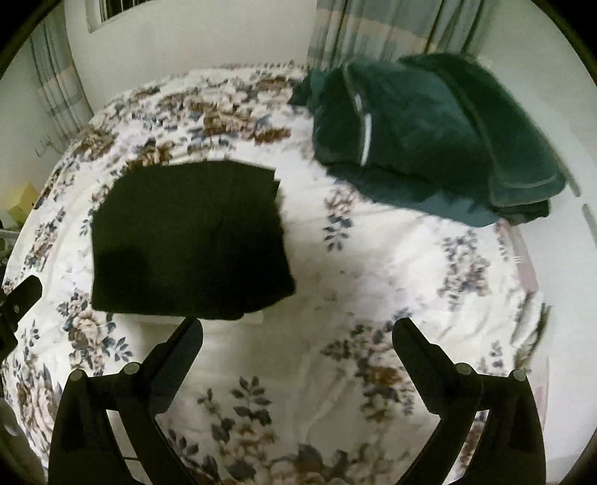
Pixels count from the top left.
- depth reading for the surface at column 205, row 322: 0.33 metres
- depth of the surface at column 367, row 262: 0.40 metres
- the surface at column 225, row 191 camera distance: 0.31 metres
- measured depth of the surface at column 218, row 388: 0.28 metres
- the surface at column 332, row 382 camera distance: 0.31 metres
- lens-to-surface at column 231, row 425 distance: 0.26 metres
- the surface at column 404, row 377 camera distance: 0.32 metres
